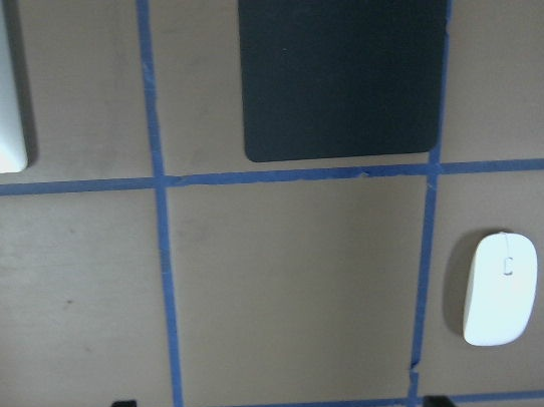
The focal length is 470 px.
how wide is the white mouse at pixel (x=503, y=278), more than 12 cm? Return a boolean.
False
